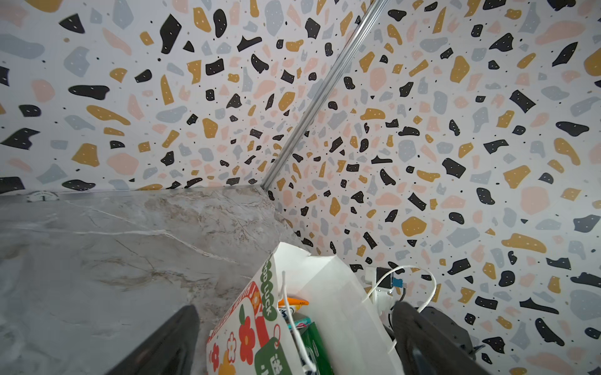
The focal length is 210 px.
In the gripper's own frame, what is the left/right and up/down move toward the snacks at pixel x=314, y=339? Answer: right 3.3 cm, down 28.3 cm
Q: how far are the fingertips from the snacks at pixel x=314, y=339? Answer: approx. 32.8 cm
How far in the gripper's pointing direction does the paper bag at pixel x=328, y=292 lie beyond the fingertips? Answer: approx. 19.9 cm
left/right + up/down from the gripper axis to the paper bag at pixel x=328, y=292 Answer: right 5.8 cm, down 21.7 cm
